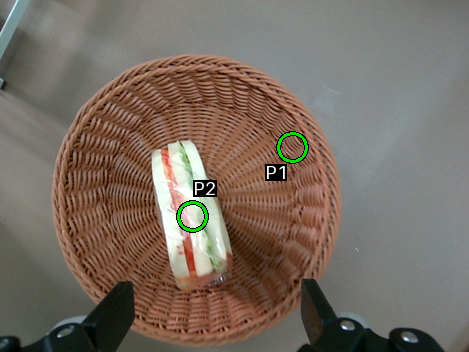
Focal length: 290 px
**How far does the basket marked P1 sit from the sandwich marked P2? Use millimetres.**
134

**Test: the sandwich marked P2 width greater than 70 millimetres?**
no

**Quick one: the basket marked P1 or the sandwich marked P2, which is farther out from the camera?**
basket

